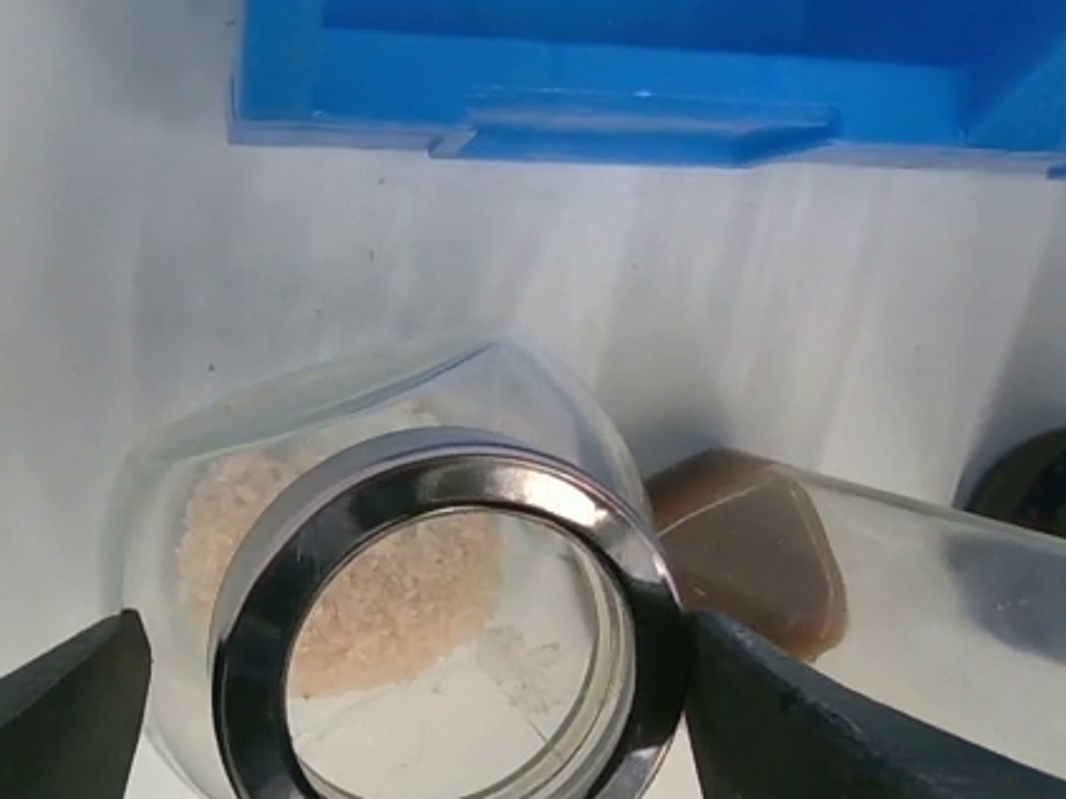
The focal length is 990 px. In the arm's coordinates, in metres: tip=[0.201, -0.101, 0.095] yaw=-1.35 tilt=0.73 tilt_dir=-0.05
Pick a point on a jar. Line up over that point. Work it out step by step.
Jar: at (326, 555)
Spot straight below the gripper: (327, 528)
Gap right in the picture ≈ -0.015 m
Gap up in the picture ≈ 0.018 m (measured in the arm's xy plane; from this camera angle, the point appears below the landing spot)
Picture right, in the arm's axes = (cos(yaw), sin(yaw)) = (cos(-1.35), sin(-1.35)) = (0.219, -0.976)
Picture up, in the arm's axes = (-sin(yaw), cos(yaw)) = (0.976, 0.219)
Move = gap right × picture right + gap up × picture up = -0.015 × (0.219, -0.976) + 0.018 × (0.976, 0.219) = (0.014, 0.019) m
Target = tip + move = (0.201, -0.101) + (0.014, 0.019) = (0.215, -0.082) m
Distance to move = √(0.014² + 0.019²) = 0.024 m
Already lined up (within 0.02 m)? 0.024 ≥ 0.02, so no
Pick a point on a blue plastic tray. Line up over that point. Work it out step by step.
Blue plastic tray: at (1031, 39)
Spot straight below the gripper: (327, 528)
Gap right in the picture ≈ 0.120 m
Gap up in the picture ≈ 0.096 m
Picture right, in the arm's axes = (cos(yaw), sin(yaw)) = (cos(-1.35), sin(-1.35)) = (0.219, -0.976)
Picture up, in the arm's axes = (-sin(yaw), cos(yaw)) = (0.976, 0.219)
Move = gap right × picture right + gap up × picture up = 0.120 × (0.219, -0.976) + 0.096 × (0.976, 0.219) = (0.120, -0.096) m
Target = tip + move = (0.201, -0.101) + (0.120, -0.096) = (0.321, -0.197) m
Distance to move = √(0.120² + (-0.096)²) = 0.154 m
Already lined up (within 0.02 m)? 0.154 ≥ 0.02, so no
